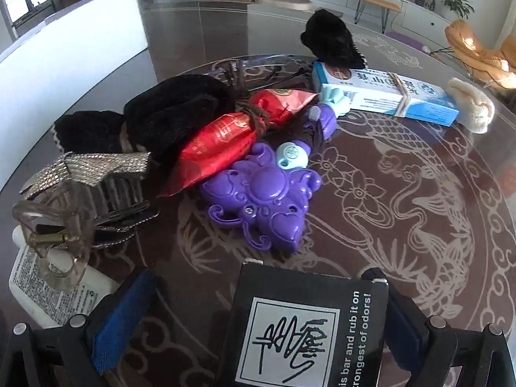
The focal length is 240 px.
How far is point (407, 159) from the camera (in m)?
0.149
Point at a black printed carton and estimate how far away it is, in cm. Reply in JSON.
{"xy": [298, 375], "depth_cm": 6.2}
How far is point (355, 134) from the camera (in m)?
0.159
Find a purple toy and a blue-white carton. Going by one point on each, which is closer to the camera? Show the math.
Purple toy: at (257, 196), depth: about 10.9 cm
Blue-white carton: at (371, 91), depth: about 15.5 cm
Compare the depths: 10.9 < 15.5
Answer: purple toy
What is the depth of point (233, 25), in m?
0.278
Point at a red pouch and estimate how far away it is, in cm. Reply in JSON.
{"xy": [228, 137], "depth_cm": 12.4}
